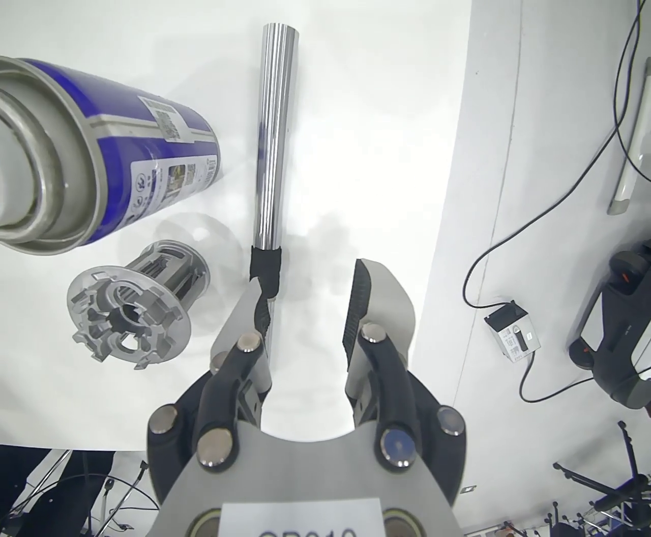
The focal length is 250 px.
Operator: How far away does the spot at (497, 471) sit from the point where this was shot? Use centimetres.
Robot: 133.9 centimeters
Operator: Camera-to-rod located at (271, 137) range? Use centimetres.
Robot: 12.5 centimeters
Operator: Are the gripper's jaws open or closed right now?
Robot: The gripper's jaws are open.
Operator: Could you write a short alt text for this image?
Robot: Gripper's view of a metal rod, a can and a grey spool-like part on a white surface.
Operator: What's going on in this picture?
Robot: A robotic gripper reaches over a white surface holding a shiny metal rod, a blue and silver can and a grey slotted spool-like part, with cables and other equipment visible off to the side.
